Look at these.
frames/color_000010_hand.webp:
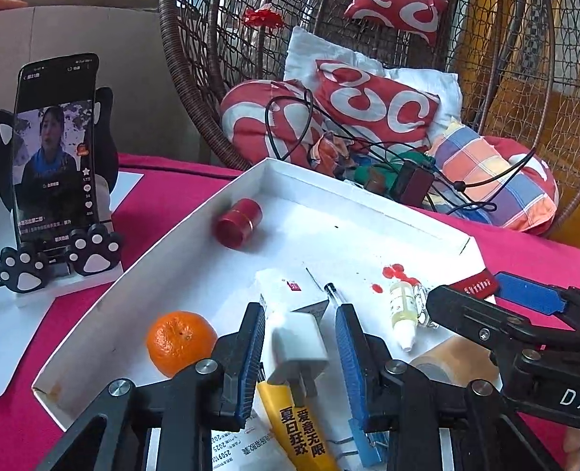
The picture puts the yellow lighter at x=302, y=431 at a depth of 12.6 centimetres.
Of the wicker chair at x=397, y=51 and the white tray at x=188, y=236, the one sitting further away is the wicker chair.
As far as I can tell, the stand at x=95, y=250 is 16.9 centimetres from the camera.
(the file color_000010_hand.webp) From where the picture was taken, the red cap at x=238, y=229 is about 23.3 centimetres away.
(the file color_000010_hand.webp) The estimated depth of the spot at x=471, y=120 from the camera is 75.3 centimetres.
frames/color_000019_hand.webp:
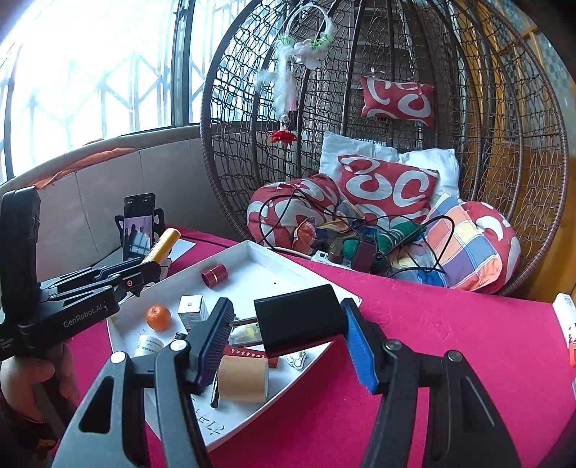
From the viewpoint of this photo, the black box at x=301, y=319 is 10.0 centimetres away.
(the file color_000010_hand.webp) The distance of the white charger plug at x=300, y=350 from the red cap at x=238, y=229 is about 12.9 centimetres.
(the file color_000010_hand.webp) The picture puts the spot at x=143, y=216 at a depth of 25.9 centimetres.
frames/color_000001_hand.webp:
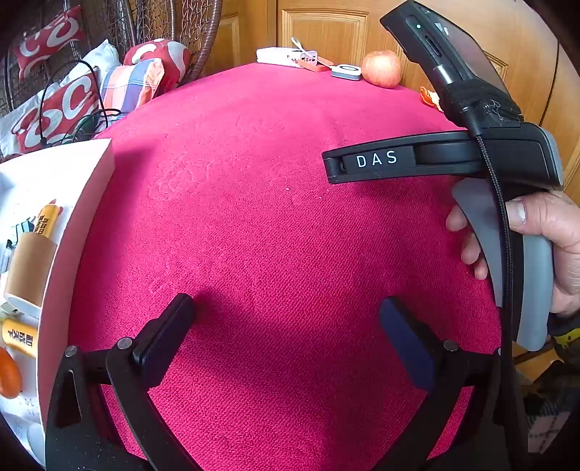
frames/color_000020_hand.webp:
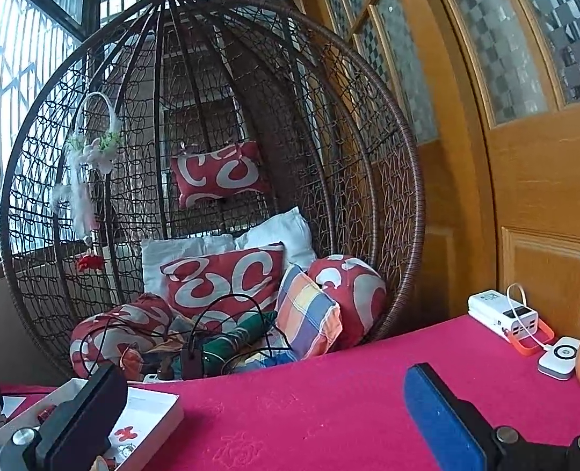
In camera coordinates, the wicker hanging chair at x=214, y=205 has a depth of 118.6 centimetres.
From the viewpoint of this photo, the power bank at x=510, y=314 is 44.9 centimetres away.
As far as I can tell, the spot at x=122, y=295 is 91.4 centimetres from the camera.
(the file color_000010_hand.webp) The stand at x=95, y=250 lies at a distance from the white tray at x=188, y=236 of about 7.2 centimetres.
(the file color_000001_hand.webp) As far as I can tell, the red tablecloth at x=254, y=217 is 14.6 centimetres from the camera.
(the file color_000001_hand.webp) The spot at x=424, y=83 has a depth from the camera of 32.3 centimetres.
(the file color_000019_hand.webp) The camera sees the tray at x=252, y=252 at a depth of 43.2 centimetres.
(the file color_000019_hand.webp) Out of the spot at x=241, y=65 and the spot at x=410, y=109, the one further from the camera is the spot at x=410, y=109.
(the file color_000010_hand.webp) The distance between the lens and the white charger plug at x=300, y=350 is 12.6 centimetres.
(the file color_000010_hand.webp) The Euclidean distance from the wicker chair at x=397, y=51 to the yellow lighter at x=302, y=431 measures 106.9 centimetres.
